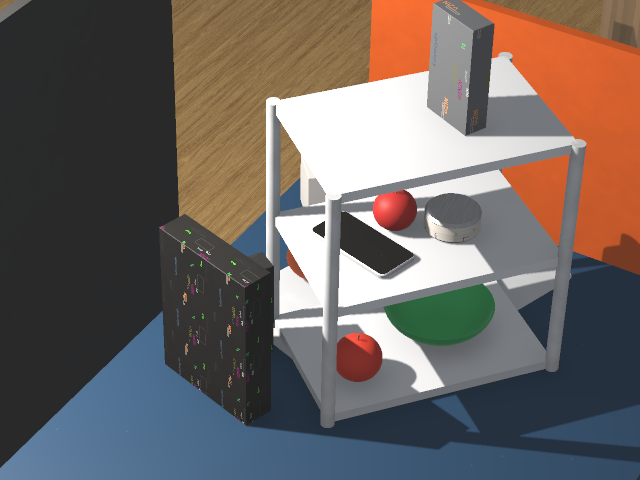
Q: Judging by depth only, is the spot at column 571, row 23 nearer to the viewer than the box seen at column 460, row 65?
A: No.
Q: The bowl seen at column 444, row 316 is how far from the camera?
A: 300 centimeters.
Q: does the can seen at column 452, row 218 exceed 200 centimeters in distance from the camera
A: Yes.
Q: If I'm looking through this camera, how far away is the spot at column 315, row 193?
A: 318 centimeters.
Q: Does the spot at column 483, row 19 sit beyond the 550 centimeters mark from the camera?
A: No.
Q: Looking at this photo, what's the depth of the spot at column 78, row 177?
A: 328 centimeters.
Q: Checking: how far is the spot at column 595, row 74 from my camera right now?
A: 321 centimeters.
